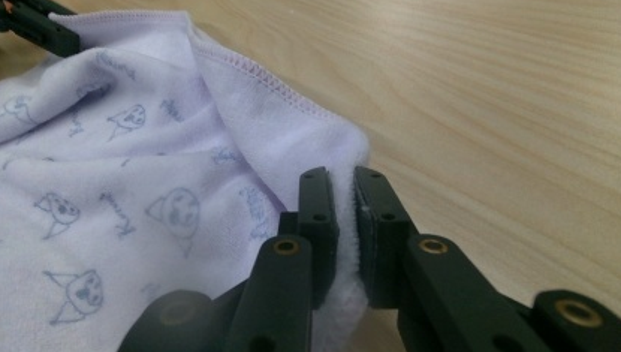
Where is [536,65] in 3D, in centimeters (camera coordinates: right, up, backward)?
(10.4, 5.1, -14.8)

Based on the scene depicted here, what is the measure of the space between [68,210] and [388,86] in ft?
0.56

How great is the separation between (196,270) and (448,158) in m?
0.11

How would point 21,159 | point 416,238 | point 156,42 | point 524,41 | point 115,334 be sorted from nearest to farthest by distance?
point 416,238 → point 115,334 → point 524,41 → point 21,159 → point 156,42

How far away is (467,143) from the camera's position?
13.6 centimetres

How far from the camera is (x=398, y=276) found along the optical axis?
76 millimetres

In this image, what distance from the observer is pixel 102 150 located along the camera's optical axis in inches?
7.15

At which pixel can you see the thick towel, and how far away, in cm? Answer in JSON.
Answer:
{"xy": [145, 162], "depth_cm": 16.3}

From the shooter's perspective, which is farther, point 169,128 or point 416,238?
point 169,128

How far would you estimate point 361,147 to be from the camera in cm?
12.5

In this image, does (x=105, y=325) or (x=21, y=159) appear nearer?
(x=105, y=325)

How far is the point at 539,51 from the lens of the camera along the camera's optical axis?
152mm

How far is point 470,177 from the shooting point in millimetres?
128

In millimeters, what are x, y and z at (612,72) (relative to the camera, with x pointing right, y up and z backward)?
(129, 44, -137)

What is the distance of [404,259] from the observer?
0.07 metres

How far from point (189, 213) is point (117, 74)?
0.12m

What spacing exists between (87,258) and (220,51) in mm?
118

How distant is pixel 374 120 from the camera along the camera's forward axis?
0.501ft
